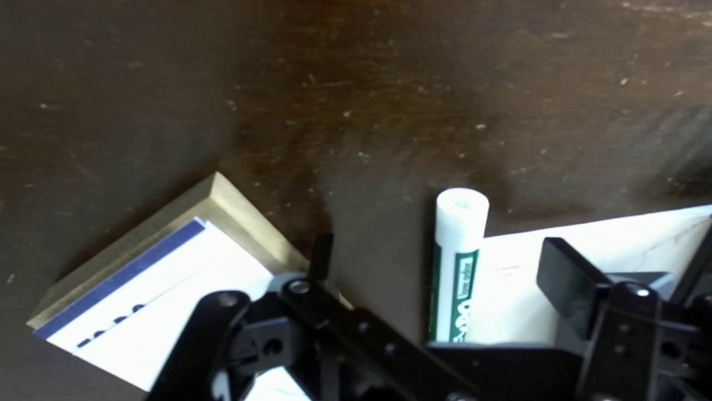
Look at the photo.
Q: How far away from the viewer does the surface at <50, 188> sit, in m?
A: 0.134 meters.
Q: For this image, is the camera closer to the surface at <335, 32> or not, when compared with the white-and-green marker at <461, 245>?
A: Yes.
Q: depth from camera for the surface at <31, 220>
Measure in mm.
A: 138 millimeters.
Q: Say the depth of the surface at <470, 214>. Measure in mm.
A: 153 millimeters.
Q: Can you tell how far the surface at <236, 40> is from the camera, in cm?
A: 12.1 centimeters.
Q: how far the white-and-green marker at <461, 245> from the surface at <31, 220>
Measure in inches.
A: 6.0 inches.
